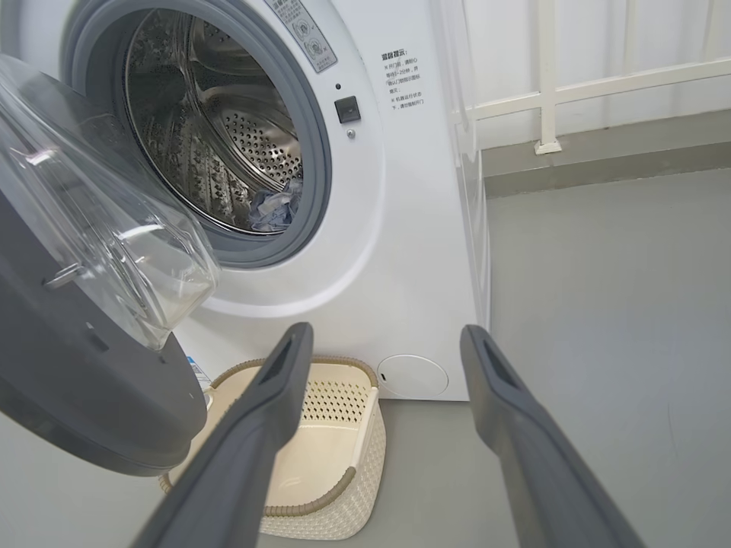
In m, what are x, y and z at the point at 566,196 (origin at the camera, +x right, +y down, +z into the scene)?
(0.551, -0.211, 0.999)

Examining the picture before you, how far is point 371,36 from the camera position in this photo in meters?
0.301

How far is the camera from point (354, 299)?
18.68 inches

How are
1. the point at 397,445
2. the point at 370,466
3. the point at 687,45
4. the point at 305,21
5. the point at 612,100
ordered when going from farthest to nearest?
the point at 612,100, the point at 687,45, the point at 397,445, the point at 370,466, the point at 305,21

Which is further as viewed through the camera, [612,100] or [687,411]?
[612,100]

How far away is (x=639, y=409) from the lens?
0.476m

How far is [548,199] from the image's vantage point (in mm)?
1017

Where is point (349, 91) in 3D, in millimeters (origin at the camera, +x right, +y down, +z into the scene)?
(-14, -170, 345)

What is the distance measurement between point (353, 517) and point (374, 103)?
17.08 inches

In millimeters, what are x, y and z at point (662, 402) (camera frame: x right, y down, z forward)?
(396, 171, 473)

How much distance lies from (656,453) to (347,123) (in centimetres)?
52.0

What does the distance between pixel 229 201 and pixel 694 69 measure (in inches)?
45.82

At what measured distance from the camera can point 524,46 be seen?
37.71 inches

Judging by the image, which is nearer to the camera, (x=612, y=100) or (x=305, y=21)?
(x=305, y=21)

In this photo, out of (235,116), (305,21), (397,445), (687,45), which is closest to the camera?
(305,21)

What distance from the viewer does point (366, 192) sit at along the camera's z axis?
402mm

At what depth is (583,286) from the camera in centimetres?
69.7

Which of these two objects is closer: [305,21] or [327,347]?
[305,21]

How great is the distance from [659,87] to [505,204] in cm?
53.0

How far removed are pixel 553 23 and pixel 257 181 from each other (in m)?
0.822

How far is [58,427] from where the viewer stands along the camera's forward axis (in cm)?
17.6

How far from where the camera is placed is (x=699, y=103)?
0.984 metres

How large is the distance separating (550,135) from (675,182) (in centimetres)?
34.0
